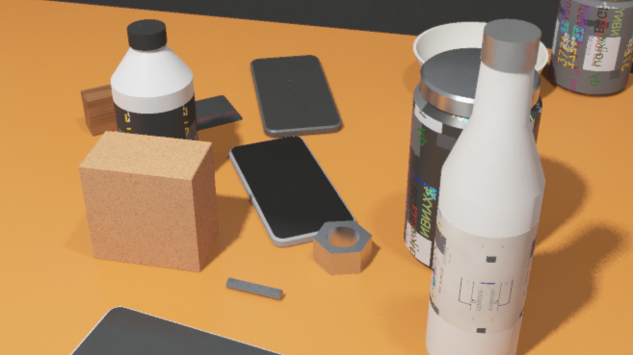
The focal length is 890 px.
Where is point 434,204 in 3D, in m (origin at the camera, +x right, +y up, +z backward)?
(0.083, -0.019, -0.629)

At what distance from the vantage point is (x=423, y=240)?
0.65m

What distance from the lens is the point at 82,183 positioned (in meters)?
0.64

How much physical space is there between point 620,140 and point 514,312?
0.33 metres

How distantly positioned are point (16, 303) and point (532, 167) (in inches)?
14.72

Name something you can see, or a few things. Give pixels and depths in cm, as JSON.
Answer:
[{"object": "bottle", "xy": [488, 214], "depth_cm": 50.4}, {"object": "jar", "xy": [597, 27], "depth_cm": 84.1}, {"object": "nut", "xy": [347, 240], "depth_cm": 68.3}, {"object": "box", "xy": [150, 200], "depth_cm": 63.3}]

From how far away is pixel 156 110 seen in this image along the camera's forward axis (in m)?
0.69

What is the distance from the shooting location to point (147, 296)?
64.1cm

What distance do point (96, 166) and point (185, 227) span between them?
7.6 cm

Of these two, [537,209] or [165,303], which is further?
[165,303]

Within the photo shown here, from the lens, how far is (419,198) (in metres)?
0.64

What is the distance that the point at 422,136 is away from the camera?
612 millimetres

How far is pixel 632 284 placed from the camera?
0.65m

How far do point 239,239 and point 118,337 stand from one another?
0.451 ft

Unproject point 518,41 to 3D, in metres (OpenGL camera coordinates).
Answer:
(0.105, 0.070, -0.461)

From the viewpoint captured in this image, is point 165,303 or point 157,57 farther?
point 157,57

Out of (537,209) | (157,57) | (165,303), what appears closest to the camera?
(537,209)

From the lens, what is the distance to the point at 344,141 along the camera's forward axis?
2.677 feet
